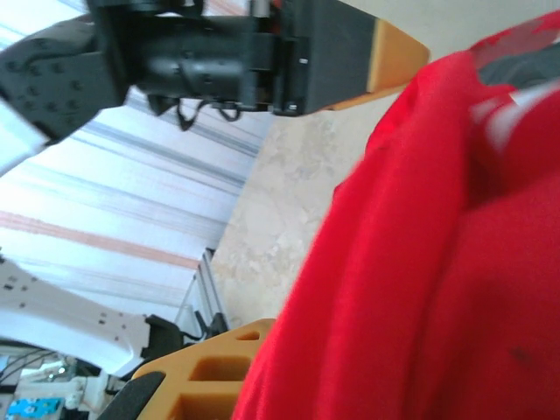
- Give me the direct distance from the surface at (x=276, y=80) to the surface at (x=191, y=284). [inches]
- The distance is about 27.7 inches.
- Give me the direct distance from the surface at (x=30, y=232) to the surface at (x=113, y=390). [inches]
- The distance is about 33.4 inches.
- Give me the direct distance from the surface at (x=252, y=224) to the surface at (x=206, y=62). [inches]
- The distance is about 16.3 inches.
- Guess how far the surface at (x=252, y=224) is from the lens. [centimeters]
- That's 61.2 centimeters.
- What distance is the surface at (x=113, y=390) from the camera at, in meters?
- 1.242 meters from the camera.
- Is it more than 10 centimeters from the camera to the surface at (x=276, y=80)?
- Yes.
